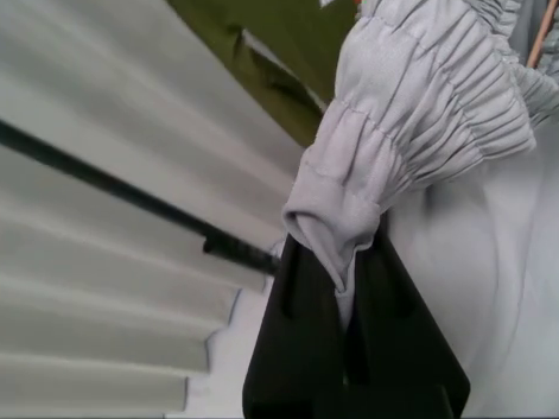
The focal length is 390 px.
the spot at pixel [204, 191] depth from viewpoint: 1197 millimetres
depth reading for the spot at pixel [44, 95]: 869 millimetres
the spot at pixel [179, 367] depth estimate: 1416 millimetres
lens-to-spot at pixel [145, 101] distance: 986 millimetres
